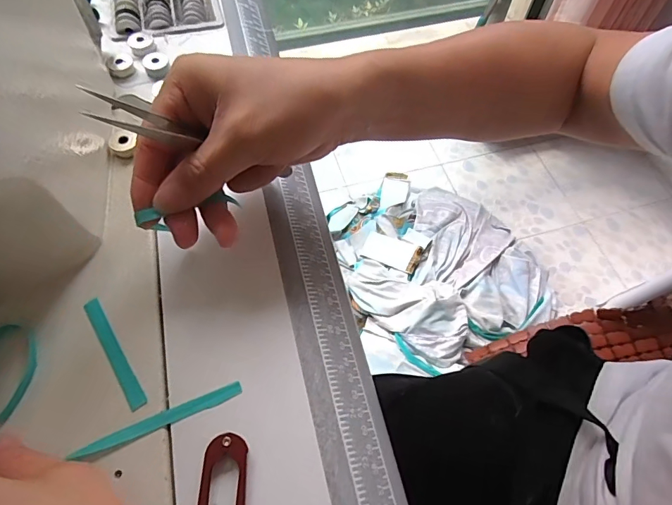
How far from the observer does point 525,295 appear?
101.5cm

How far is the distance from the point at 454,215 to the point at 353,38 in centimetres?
62.6

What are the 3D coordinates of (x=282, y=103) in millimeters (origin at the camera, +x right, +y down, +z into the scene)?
(-27, -75, 211)

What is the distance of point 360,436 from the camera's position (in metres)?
0.233

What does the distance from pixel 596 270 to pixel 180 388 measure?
1.183 metres

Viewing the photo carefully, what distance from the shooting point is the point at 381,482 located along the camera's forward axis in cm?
22.6

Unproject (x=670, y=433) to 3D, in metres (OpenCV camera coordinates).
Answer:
(0.208, 0.112, 0.262)

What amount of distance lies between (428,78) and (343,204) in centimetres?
88.6

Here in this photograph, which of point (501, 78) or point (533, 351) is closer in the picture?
point (501, 78)

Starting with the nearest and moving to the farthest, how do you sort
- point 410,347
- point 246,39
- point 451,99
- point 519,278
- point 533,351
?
point 451,99 → point 246,39 → point 533,351 → point 410,347 → point 519,278

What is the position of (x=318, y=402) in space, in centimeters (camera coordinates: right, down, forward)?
(-1.0, 8.3, 23.3)

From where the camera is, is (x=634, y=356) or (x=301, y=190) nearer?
(x=301, y=190)

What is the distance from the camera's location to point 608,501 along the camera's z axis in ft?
1.092

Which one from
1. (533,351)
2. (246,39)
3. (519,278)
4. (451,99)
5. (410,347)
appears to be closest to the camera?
(451,99)

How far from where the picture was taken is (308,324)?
25.4cm

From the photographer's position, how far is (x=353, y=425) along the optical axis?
234mm

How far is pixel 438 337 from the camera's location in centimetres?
91.1

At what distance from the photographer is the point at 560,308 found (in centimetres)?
103.9

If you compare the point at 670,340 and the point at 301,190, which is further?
the point at 670,340

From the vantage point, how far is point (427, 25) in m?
1.290

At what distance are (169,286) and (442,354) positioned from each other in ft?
2.470

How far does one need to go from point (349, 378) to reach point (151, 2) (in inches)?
14.92

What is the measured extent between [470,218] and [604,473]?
0.825 metres
